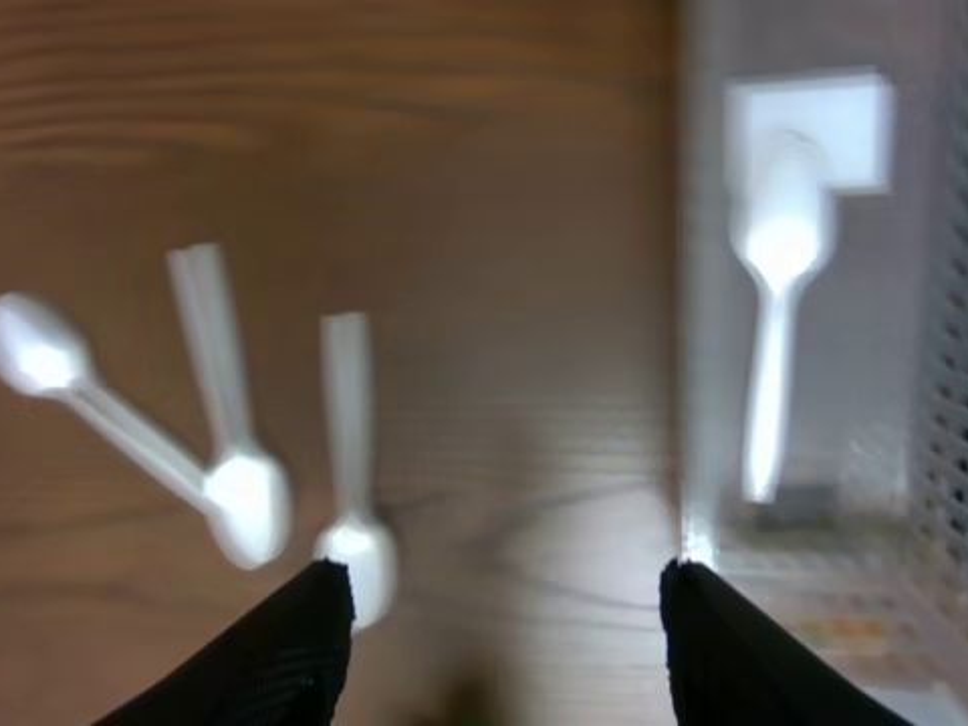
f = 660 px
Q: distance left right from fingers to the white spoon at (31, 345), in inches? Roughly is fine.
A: left: 10 inches
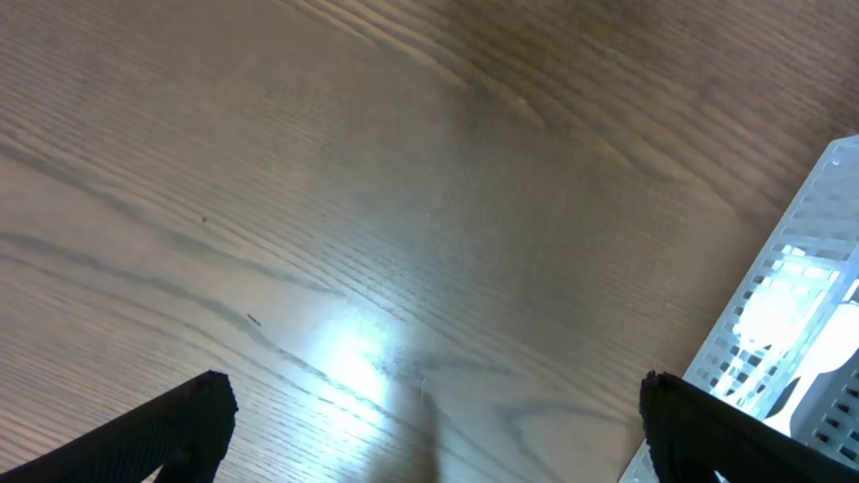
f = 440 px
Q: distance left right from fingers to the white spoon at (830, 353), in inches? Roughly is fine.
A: right: 12 inches
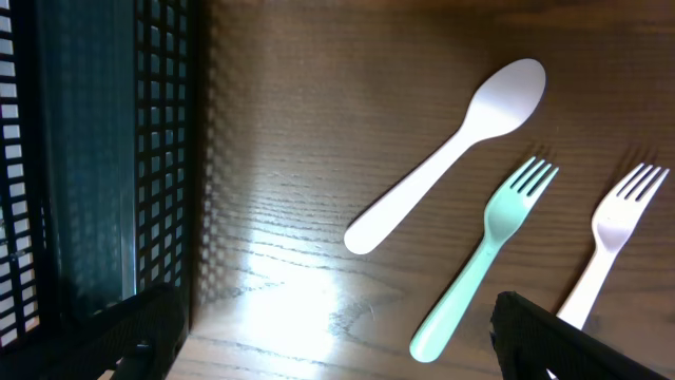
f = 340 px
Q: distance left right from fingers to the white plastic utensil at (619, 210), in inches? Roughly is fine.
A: right: 7 inches
